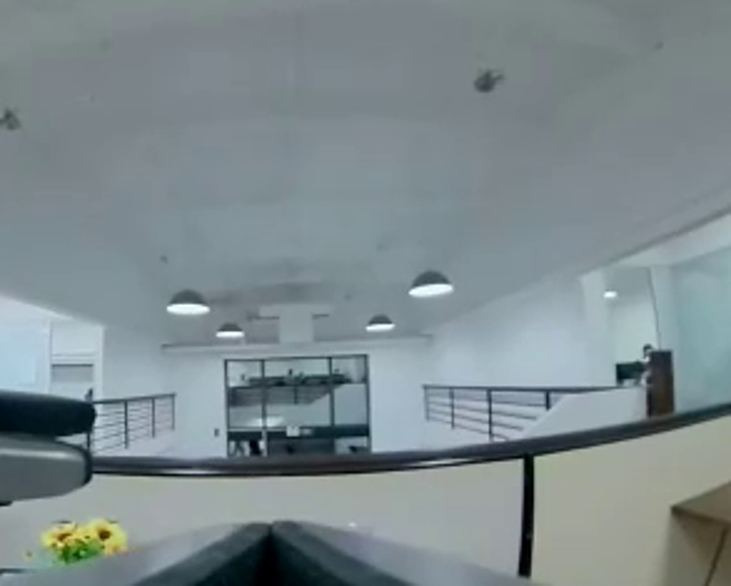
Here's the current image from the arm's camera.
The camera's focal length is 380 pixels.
Next: the spot at pixel (530,21) or the spot at pixel (263,435), which is closer to the camera?
Answer: The spot at pixel (530,21).
Next: the spot at pixel (415,380) or the spot at pixel (170,245), which is closer to the camera?
Answer: The spot at pixel (170,245).
Next: the spot at pixel (532,88) or the spot at pixel (98,61), which is closer to the camera?
Answer: The spot at pixel (98,61).
How much distance separates the camera from the spot at pixel (455,248)? No need to be exact.
Answer: 6.6m.
How far would I have to move to get from the spot at pixel (98,61) to the spot at pixel (415,380) in a straight line? No need to be exact.
Answer: 7.7m.
